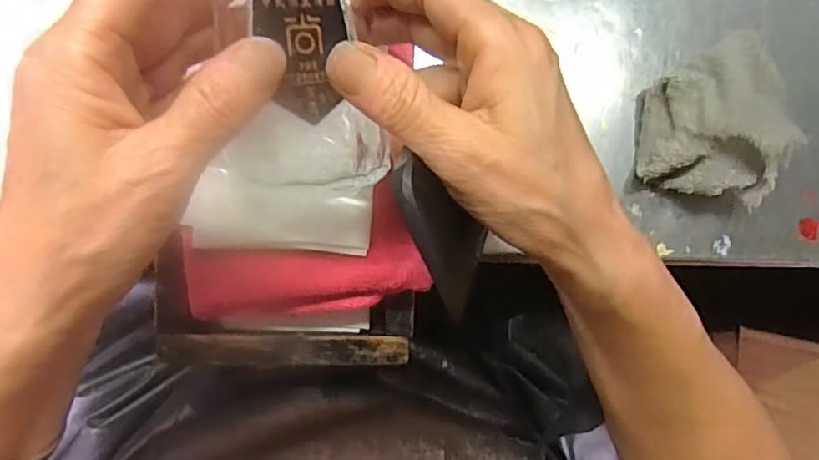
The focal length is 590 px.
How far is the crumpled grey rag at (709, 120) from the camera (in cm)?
32.4
